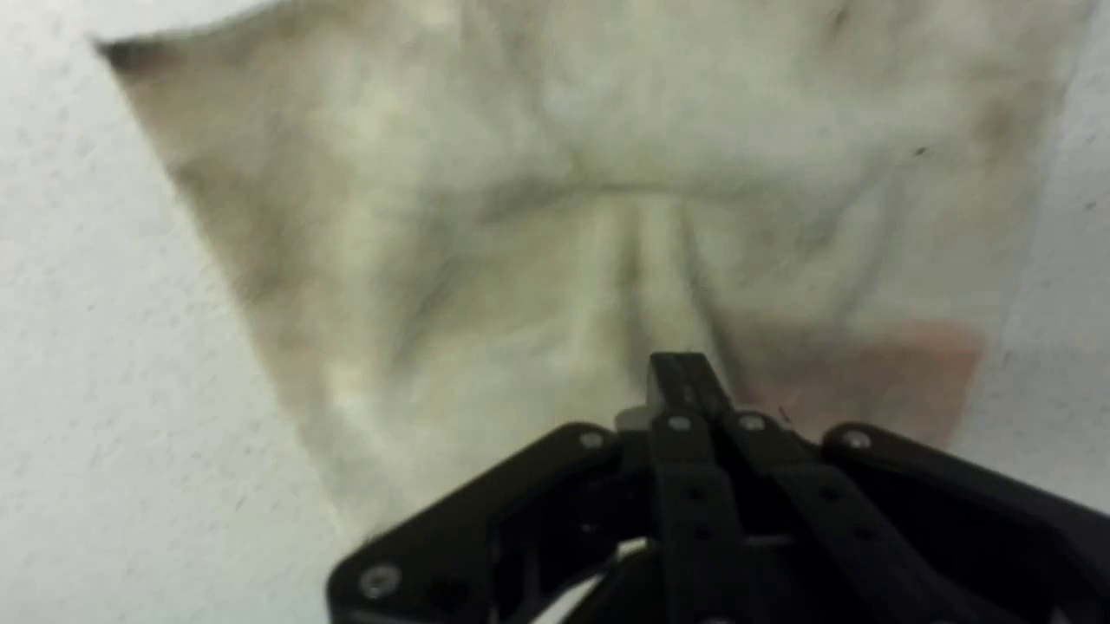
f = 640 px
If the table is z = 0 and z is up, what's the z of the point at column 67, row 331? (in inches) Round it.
Its height is 0 inches.
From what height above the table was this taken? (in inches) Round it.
It's 9 inches up.
